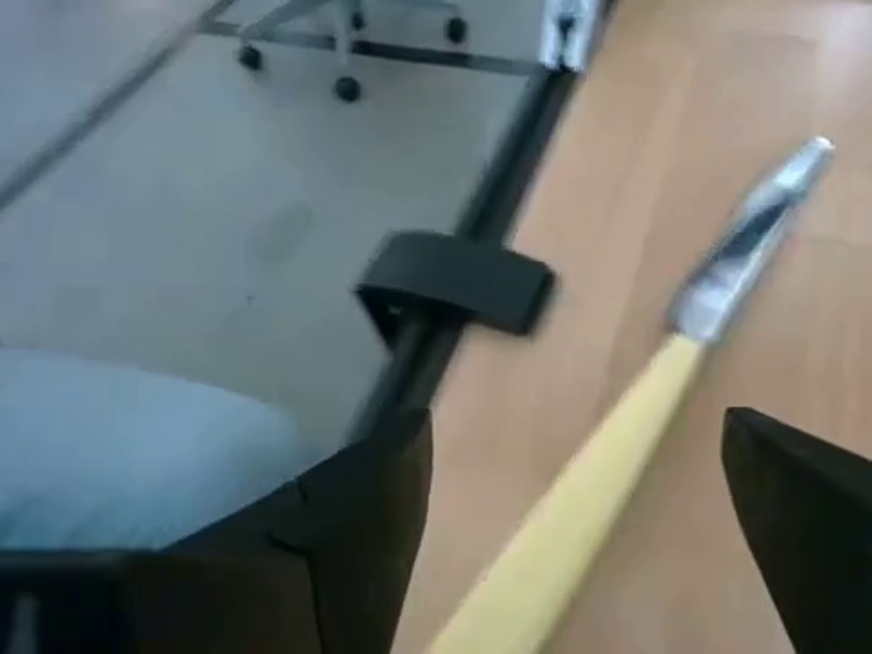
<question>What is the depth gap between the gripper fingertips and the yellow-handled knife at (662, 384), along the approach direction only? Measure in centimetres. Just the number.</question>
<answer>5</answer>
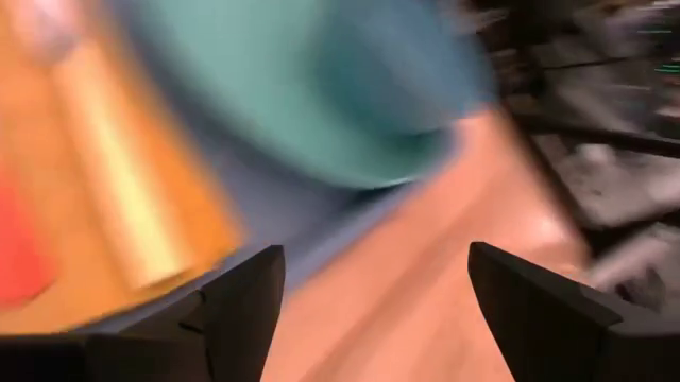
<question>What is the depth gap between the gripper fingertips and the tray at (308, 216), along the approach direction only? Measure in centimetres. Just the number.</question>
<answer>9</answer>
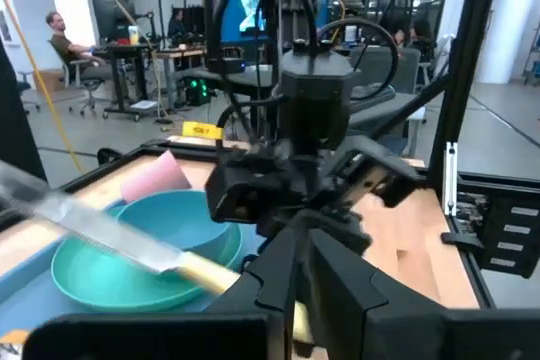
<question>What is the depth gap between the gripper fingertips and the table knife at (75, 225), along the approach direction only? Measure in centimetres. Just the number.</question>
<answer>4</answer>
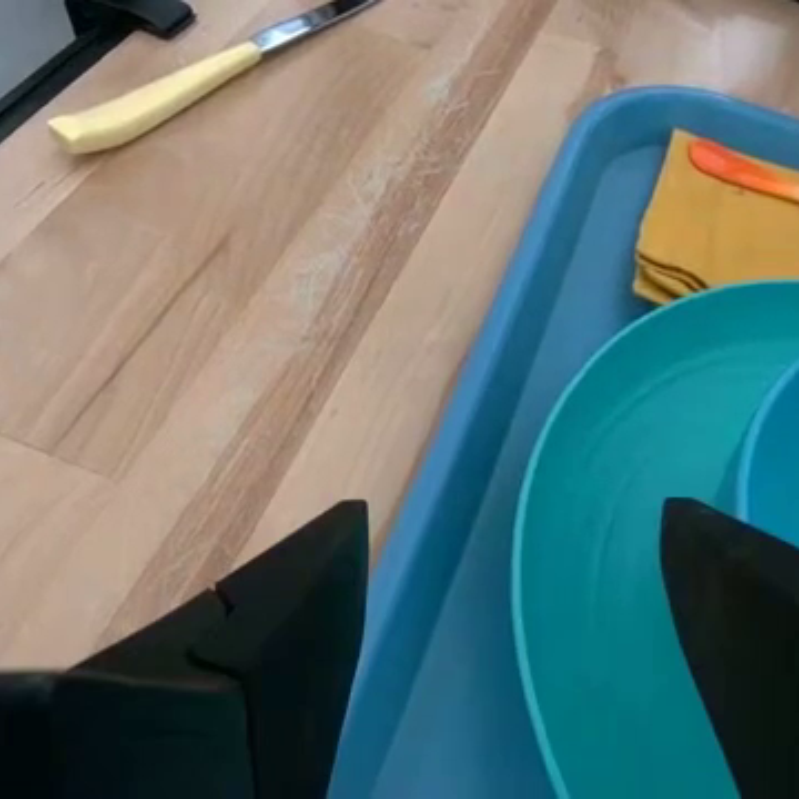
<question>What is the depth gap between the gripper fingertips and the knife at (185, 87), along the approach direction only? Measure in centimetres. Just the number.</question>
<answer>26</answer>
